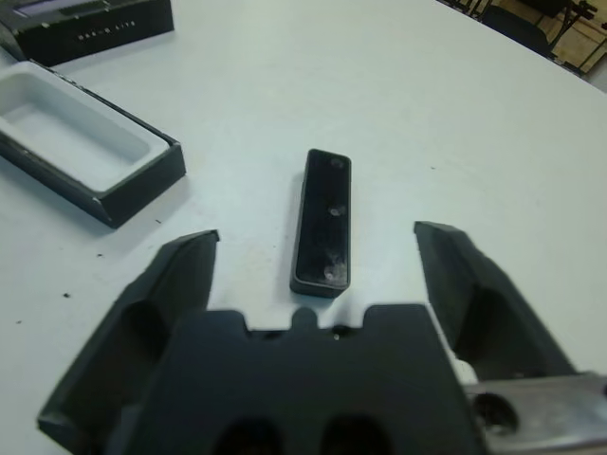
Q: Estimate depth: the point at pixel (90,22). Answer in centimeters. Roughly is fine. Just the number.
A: 18
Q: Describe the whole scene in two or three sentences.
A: A dark gripper with two open jaws reaches over a white tabletop, where a slim black block lies between the jaws. To the left are an open black box with a white interior and, behind it, another black box with small light markings. Dark furniture and a brown surface are partly visible in the top right corner.
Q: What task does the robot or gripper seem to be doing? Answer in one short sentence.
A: It seems to be lining up to pick up a small black block from the table.
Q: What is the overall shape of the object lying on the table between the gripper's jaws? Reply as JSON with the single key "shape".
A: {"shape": "elongated rectangular block"}
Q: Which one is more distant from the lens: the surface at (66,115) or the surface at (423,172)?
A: surface at (423,172)
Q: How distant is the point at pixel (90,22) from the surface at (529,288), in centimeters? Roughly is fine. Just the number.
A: 33
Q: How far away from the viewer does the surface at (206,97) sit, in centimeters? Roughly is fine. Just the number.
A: 20
